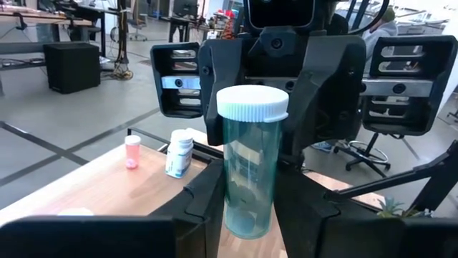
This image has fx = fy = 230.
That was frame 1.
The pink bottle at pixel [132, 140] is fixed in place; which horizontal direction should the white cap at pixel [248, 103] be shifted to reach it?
Left.
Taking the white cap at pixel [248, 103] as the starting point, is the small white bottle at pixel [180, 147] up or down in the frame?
Down.
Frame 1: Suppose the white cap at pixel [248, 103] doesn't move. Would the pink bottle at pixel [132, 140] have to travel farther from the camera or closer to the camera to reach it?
Closer.
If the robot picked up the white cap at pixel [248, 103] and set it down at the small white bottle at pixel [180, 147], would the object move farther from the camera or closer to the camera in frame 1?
Farther.
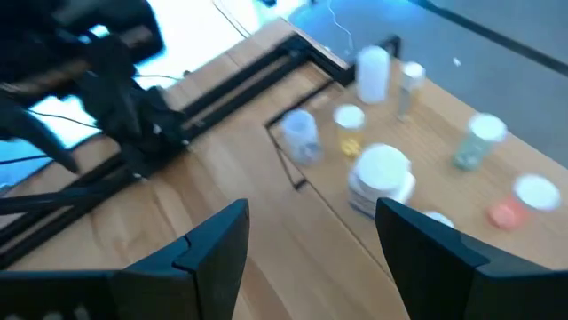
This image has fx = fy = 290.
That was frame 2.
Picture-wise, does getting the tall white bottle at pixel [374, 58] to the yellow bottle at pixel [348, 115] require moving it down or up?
Down.
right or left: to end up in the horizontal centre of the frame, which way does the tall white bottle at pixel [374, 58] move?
Left.
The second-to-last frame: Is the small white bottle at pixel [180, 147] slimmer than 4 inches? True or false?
True.
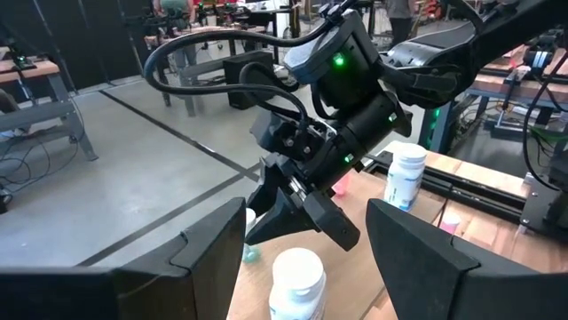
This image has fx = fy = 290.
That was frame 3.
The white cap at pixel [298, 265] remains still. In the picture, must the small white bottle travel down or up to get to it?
Down.
